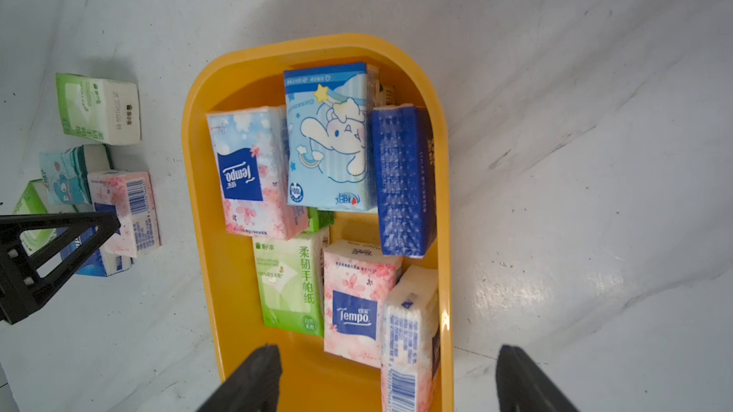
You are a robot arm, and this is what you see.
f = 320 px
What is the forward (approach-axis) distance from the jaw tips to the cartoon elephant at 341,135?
9.6 cm.

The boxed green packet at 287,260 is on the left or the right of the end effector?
Left.

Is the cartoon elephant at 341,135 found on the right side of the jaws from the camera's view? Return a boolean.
False

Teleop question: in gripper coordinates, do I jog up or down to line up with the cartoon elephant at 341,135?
Up.

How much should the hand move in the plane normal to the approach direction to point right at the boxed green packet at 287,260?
Left by 7.4 cm, then down by 6.1 cm.

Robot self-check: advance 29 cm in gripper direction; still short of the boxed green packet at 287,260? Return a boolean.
False

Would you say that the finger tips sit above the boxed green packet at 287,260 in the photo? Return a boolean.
False.

